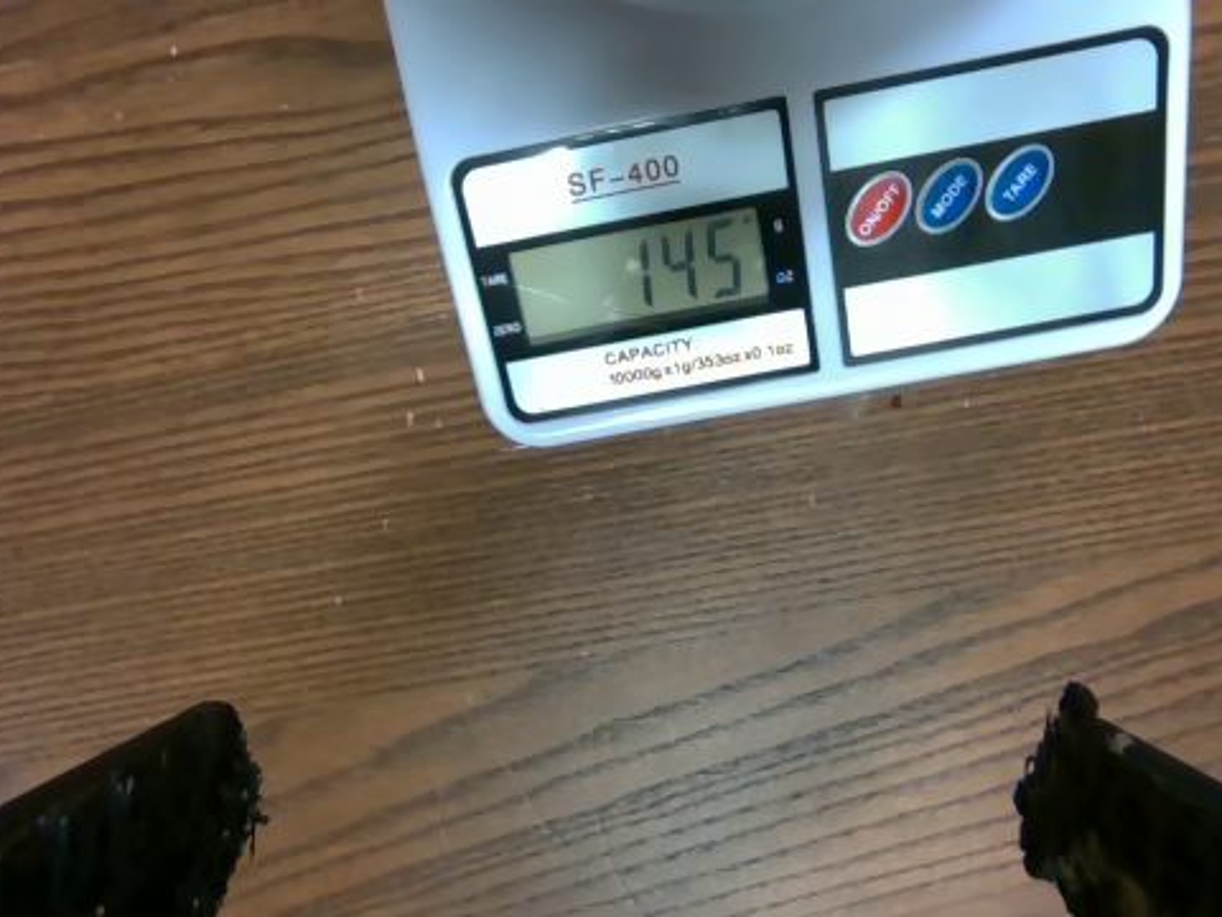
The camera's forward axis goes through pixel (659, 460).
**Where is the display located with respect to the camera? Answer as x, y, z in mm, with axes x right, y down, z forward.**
(-8, -38, 173)

